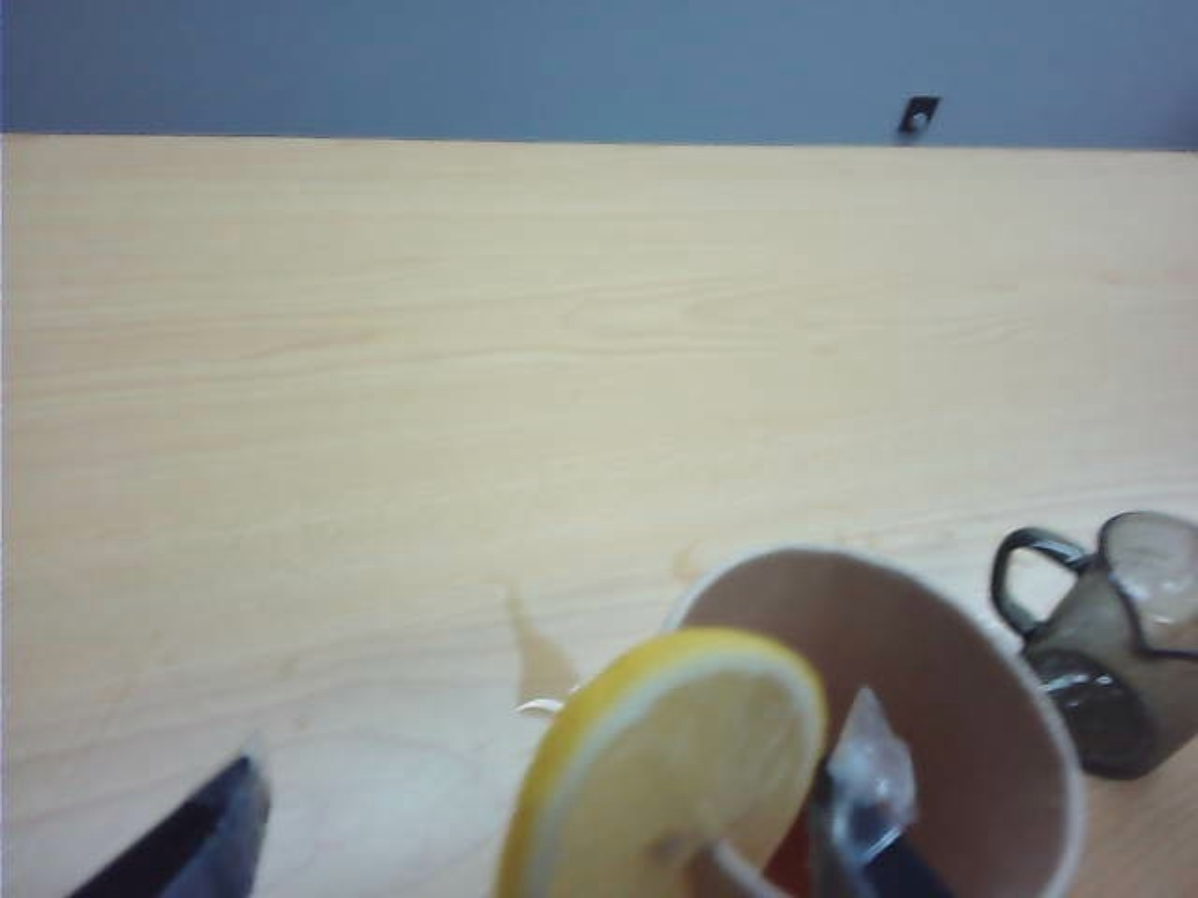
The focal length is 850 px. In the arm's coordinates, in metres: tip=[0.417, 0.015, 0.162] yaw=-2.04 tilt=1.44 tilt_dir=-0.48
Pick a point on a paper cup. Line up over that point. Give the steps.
Paper cup: at (974, 732)
Spot straight below the gripper: (523, 875)
Offset right in the image ≈ 0.084 m
Offset up in the image ≈ 0.047 m
Image right, in the arm's axes = (cos(yaw), sin(yaw)) = (cos(-2.04), sin(-2.04)) = (-0.452, -0.892)
Image up, in the arm's axes = (-sin(yaw), cos(yaw)) = (0.892, -0.452)
Move = offset right · image right + offset up · image up = 0.084 · (-0.452, -0.892) + 0.047 · (0.892, -0.452) = (0.004, -0.096) m
Goal = tip + move = (0.417, 0.015) + (0.004, -0.096) = (0.421, -0.081) m
Distance to move = √(0.004² + (-0.096)²) = 0.096 m
Lined up before the move (within 0.02 m)? 0.096 ≥ 0.02, so no
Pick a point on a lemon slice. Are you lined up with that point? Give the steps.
Lemon slice: at (665, 767)
Spot straight below the gripper: (523, 875)
Offset right in the image ≈ 0.018 m
Offset up in the image ≈ 0.015 m
Image right, in the arm's axes = (cos(yaw), sin(yaw)) = (cos(-2.04), sin(-2.04)) = (-0.452, -0.892)
Image up, in the arm's axes = (-sin(yaw), cos(yaw)) = (0.892, -0.452)
Move = offset right · image right + offset up · image up = 0.018 · (-0.452, -0.892) + 0.015 · (0.892, -0.452) = (0.005, -0.023) m
Goal = tip + move = (0.417, 0.015) + (0.005, -0.023) = (0.422, -0.008) m
Distance to move = √(0.005² + (-0.023)²) = 0.024 m
Lined up (within 0.02 m)? 0.024 ≥ 0.02, so no
